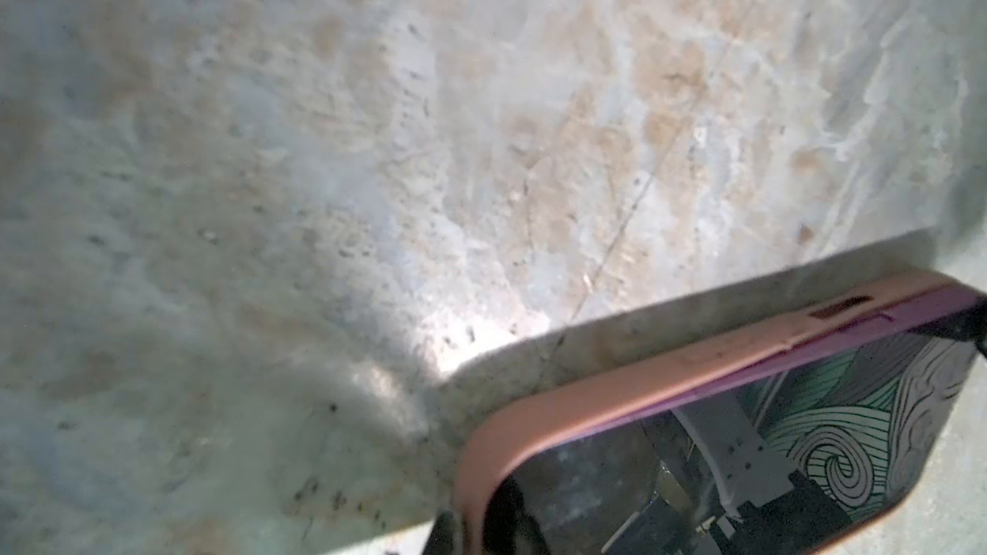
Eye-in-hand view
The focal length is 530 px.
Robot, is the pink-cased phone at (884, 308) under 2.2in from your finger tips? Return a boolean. False
